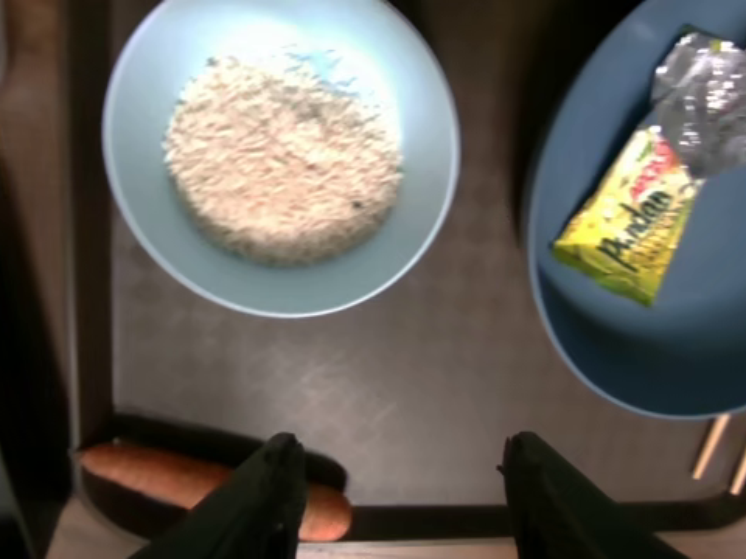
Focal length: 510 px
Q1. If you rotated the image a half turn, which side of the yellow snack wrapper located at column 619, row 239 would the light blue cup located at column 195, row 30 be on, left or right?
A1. Right

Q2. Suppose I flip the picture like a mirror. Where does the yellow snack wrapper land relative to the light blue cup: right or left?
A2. Left

